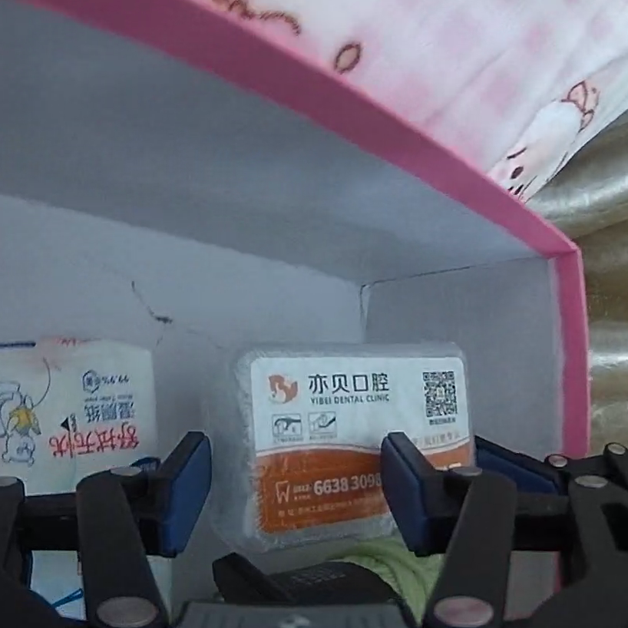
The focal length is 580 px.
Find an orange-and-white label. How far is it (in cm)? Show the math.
Pixel: (322, 415)
Edge pixels: (358, 357), (367, 517)
Span in pixels = √((367 − 358)² + (517 − 357)²) = 160 px
Real span ≈ 4.3 cm
Depth = focal length × real span / span in pixels = 580 × 4.3 / 160 = 15.6 cm
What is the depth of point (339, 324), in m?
0.26
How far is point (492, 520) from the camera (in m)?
0.08
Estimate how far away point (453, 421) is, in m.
0.17
